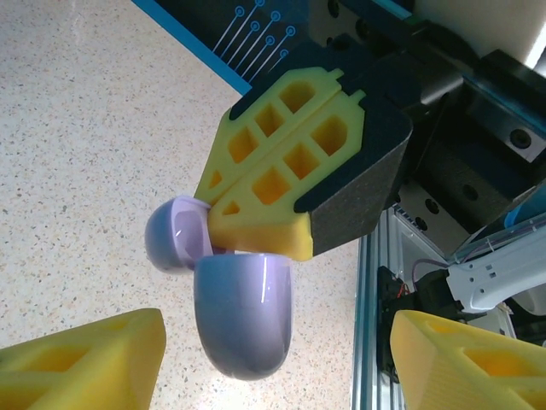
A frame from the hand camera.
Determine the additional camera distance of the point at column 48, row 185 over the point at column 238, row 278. About 26.0 cm.
